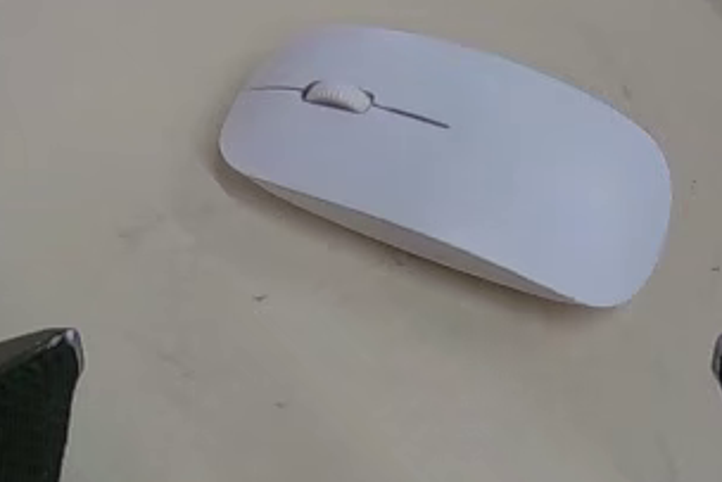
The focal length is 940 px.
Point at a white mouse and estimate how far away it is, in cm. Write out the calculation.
Location: (476, 162)
Opposite edges: (251, 78), (663, 232)
Span in pixels = sqrt((663 - 251)**2 + (232 - 78)**2) = 440 px
Real span ~ 10.7 cm
Depth = focal length * real span / span in pixels = 940 * 10.7 / 440 = 22.9 cm
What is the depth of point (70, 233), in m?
0.23
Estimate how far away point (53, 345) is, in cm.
9.3
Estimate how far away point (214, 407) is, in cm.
20.1
